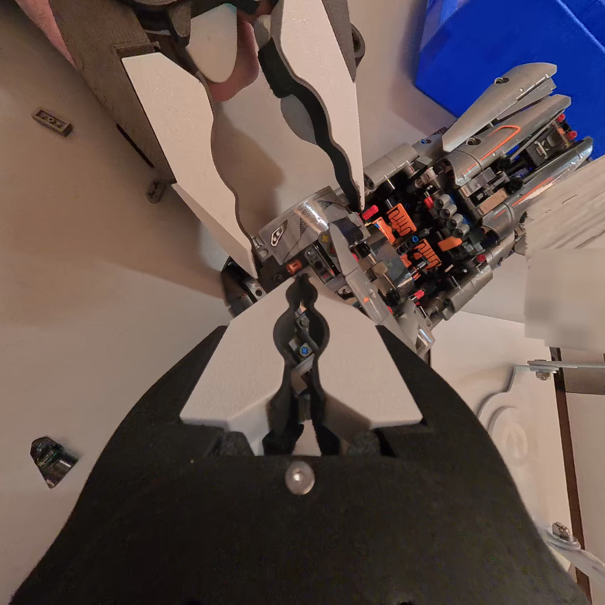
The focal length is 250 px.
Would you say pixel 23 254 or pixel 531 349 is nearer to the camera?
pixel 23 254

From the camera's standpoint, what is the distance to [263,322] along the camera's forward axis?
96 millimetres

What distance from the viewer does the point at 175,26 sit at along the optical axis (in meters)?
0.090

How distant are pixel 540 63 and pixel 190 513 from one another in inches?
12.49

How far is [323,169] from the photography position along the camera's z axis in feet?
0.709

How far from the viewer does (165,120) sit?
3.94 inches

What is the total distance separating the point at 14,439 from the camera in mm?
122

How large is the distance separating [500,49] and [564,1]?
0.220 m

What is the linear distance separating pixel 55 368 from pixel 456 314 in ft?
0.961

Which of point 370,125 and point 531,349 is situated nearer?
point 370,125

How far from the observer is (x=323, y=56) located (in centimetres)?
11.2

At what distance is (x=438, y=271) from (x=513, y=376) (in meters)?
0.146

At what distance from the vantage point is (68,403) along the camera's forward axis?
132 millimetres

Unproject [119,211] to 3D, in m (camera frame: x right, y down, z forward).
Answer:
(-0.112, -0.056, 0.156)

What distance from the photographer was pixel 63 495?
0.411ft

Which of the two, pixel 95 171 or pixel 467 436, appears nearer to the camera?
pixel 467 436

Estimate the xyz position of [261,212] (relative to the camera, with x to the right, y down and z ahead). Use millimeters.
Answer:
(-31, -67, 189)
